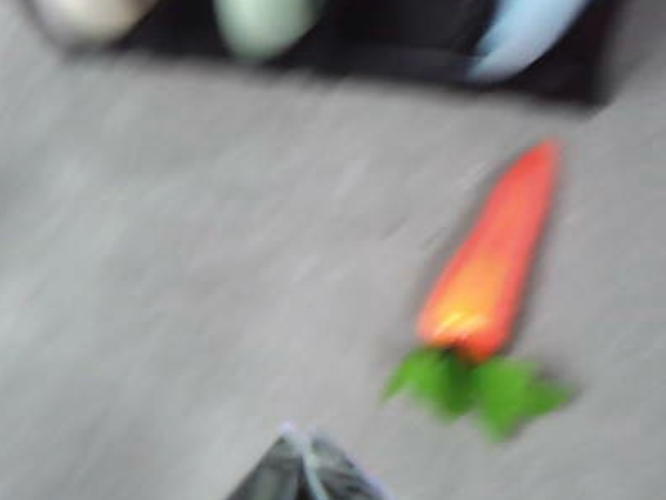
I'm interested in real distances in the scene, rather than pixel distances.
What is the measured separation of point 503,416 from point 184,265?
0.216 meters

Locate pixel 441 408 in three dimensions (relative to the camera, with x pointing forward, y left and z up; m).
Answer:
(0.346, -0.050, -0.073)

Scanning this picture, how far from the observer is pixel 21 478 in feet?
1.377

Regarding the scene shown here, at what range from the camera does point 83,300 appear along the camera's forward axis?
18.57 inches

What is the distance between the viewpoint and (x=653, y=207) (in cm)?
40.9

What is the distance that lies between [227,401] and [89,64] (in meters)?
0.312

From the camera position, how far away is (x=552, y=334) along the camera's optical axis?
0.388 metres

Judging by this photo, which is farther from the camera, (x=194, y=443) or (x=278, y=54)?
(x=278, y=54)

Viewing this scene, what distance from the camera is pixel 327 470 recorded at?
0.367 ft

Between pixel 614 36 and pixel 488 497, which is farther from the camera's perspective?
pixel 614 36

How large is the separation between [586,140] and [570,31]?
0.208ft

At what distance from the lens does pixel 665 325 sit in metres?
0.376

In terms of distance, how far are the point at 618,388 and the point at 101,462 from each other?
27.5cm

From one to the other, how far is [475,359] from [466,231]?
3.50 inches

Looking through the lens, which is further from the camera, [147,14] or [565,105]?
[147,14]

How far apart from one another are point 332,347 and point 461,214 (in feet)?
0.349

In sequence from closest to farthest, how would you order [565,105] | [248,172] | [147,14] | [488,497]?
1. [488,497]
2. [565,105]
3. [248,172]
4. [147,14]

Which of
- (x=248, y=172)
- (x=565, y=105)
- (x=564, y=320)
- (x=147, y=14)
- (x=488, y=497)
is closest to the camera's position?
(x=488, y=497)

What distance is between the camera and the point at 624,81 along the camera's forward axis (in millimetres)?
454

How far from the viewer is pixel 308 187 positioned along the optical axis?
1.553 feet

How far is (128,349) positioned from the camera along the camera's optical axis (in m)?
0.445

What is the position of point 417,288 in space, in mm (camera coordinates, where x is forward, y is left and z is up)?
(420, -47, -21)

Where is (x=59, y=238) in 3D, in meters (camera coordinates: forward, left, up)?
(0.503, 0.183, 0.008)
